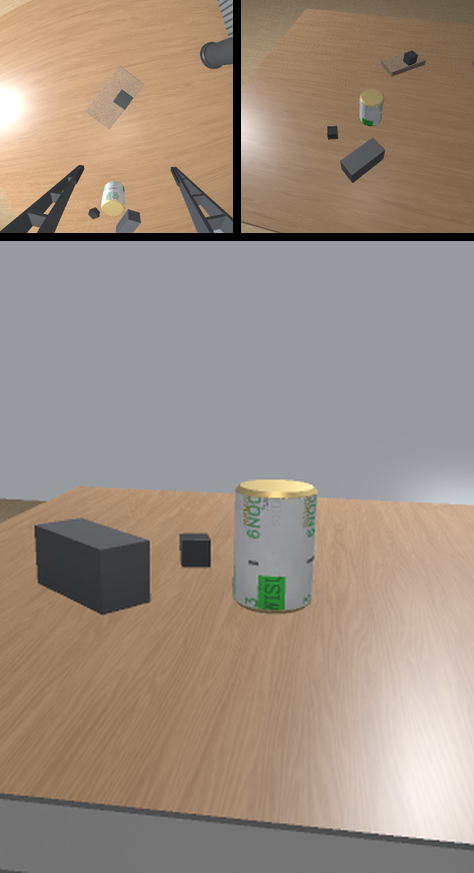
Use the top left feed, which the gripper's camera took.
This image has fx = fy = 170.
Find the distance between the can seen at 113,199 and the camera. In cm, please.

46.4

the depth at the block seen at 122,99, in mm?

445

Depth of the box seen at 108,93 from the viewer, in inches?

19.0

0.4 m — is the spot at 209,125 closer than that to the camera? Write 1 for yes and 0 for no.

0

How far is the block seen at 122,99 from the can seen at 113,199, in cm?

29.4

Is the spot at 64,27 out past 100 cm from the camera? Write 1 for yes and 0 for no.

0

